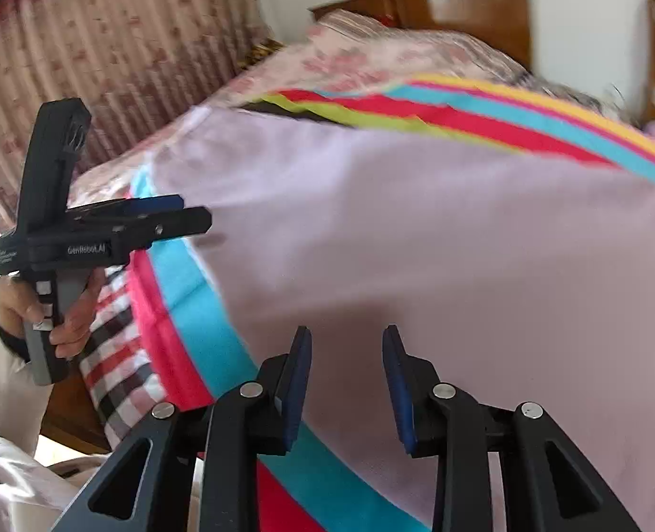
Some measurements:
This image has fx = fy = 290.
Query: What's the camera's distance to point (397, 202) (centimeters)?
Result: Approximately 18 centimeters
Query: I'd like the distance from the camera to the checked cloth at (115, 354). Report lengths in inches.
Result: Approximately 18 inches
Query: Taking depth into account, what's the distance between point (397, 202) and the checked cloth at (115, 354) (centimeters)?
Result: Approximately 59 centimeters
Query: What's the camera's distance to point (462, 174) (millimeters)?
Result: Approximately 182 millimeters
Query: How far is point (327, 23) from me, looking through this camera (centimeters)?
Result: Approximately 131 centimeters
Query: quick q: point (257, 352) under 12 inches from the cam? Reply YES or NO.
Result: YES
